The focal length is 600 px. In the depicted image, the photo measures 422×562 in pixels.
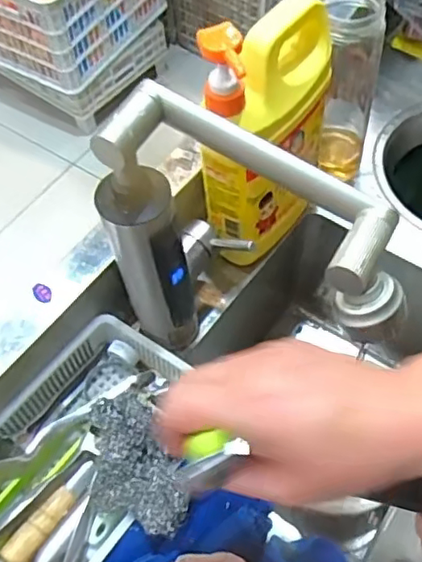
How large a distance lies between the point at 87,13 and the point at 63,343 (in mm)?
1311

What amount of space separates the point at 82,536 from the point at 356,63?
0.542 m

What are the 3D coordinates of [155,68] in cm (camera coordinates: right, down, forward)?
(-16.9, -64.1, 193.9)

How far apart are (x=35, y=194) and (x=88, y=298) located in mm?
1294

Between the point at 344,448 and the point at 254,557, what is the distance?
19.6 centimetres

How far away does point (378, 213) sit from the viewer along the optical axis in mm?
395

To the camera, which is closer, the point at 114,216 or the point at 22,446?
the point at 114,216

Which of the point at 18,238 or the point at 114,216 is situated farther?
the point at 18,238

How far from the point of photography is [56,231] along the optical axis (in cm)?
178.5

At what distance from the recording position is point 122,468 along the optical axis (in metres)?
0.452

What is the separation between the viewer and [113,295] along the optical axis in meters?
0.578

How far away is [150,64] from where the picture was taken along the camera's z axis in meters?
1.888

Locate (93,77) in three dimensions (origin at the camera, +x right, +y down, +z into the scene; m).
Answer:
(-0.318, -0.543, 1.724)

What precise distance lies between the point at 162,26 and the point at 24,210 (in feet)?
2.240

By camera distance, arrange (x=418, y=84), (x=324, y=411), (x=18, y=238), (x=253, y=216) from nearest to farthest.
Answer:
(x=324, y=411) → (x=253, y=216) → (x=418, y=84) → (x=18, y=238)

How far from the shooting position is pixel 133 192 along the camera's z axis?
44.2cm

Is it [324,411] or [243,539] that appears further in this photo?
[243,539]

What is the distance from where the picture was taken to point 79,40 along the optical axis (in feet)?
5.345

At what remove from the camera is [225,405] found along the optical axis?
10.87 inches

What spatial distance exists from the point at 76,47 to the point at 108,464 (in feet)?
4.621

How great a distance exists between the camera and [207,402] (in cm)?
28.2

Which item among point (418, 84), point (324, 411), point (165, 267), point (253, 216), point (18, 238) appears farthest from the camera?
point (18, 238)

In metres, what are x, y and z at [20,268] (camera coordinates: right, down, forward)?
(-0.540, -0.028, 1.747)
